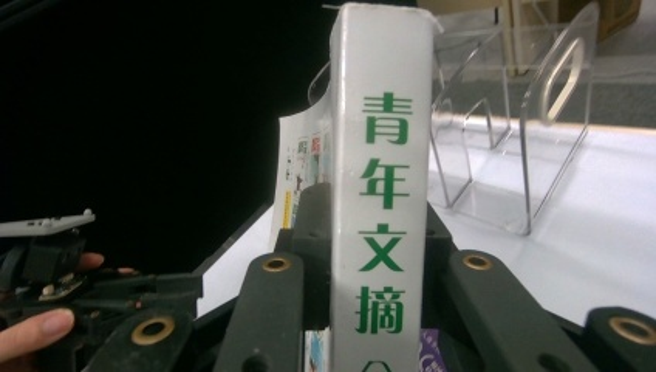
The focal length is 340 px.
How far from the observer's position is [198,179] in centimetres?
123.1

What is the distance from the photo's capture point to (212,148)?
1.243 m

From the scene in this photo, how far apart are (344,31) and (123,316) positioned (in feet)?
0.867

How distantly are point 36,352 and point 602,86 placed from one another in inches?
68.92

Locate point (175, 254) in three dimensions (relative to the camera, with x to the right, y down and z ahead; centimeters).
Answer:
(-56.2, 25.4, 124.2)

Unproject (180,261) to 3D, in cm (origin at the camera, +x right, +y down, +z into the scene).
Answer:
(-55.2, 28.0, 125.9)

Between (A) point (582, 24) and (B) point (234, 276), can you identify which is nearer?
(A) point (582, 24)

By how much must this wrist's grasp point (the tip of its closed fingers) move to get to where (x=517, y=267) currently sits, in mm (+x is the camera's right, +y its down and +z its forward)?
(152, 62, 171)

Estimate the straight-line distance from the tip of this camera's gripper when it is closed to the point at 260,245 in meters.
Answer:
0.356

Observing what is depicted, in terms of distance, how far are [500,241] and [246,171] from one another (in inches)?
46.31

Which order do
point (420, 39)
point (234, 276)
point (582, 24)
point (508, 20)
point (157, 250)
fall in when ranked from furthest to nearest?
1. point (508, 20)
2. point (157, 250)
3. point (234, 276)
4. point (582, 24)
5. point (420, 39)

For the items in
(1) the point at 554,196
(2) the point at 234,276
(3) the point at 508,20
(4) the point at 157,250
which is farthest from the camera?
(3) the point at 508,20

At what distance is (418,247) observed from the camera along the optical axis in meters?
0.069

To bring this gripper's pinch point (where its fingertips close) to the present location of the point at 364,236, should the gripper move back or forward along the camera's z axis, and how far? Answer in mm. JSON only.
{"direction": "back", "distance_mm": 45}

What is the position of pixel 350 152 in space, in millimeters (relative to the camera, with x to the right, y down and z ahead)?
(4, -7, 66)

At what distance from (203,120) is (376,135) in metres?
1.234

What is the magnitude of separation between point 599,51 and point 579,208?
163.4 cm

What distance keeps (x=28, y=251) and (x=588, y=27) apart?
0.460m

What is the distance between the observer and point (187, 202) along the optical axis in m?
1.223

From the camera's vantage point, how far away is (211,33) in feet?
3.726

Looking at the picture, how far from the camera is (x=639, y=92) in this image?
121.8 centimetres

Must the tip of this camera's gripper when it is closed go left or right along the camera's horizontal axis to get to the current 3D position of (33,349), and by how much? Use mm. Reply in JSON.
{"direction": "left", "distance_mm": 204}

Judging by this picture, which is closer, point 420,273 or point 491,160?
point 420,273

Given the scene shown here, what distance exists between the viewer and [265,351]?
0.160 feet

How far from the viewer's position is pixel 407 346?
0.070m

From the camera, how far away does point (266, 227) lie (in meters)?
0.470

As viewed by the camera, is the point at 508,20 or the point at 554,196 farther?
the point at 508,20
